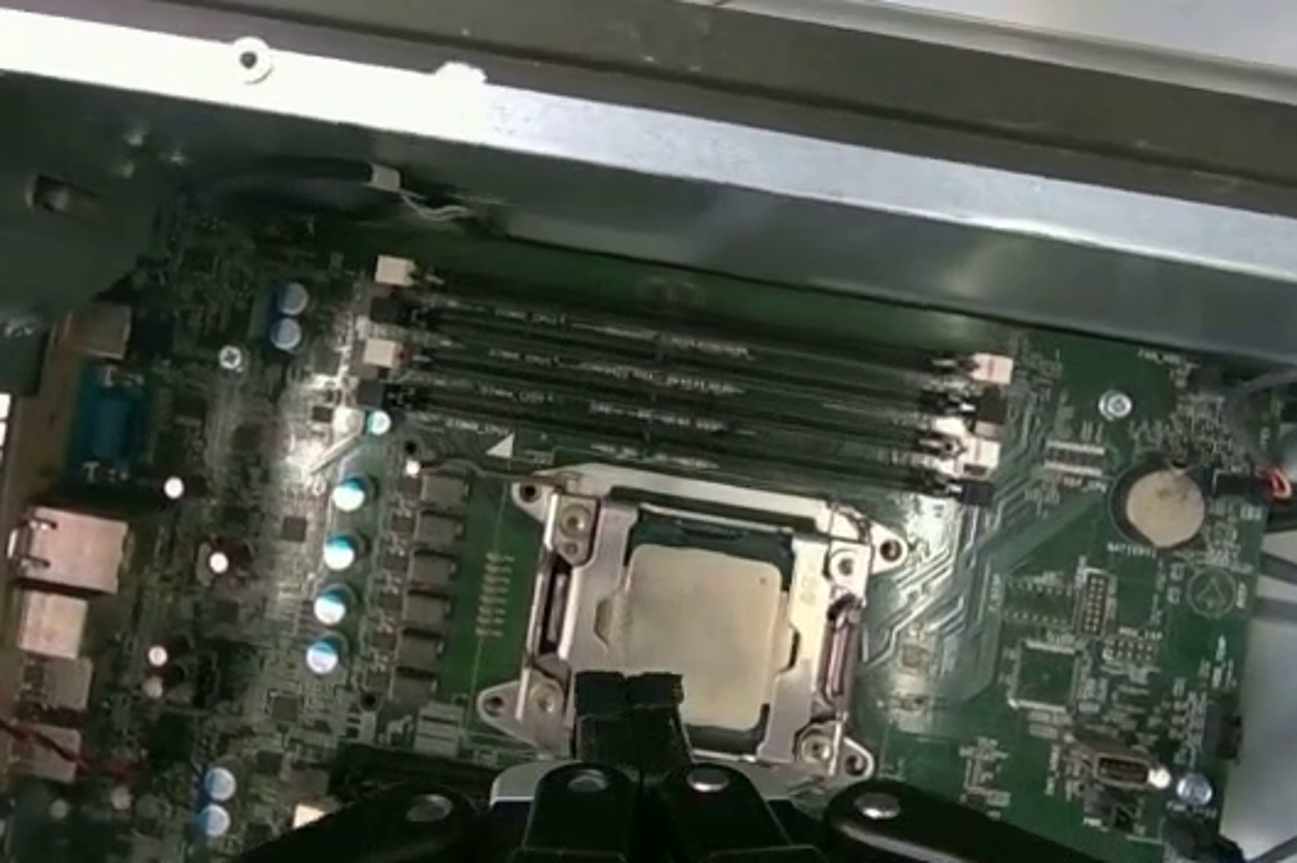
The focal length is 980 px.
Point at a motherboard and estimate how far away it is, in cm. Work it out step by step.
Position in the image: (403, 476)
Edge pixels: (21, 555), (1247, 622)
Apparent size = √((1247 − 21)² + (622 − 555)²) = 1228 px
Real size ≈ 30.4 cm
Distance from the camera = focal length × real size ÷ apparent size = 980 × 30.4 ÷ 1228 = 24.3 cm
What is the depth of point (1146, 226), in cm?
10.3
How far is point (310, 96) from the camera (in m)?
0.104
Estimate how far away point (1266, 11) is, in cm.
27.6
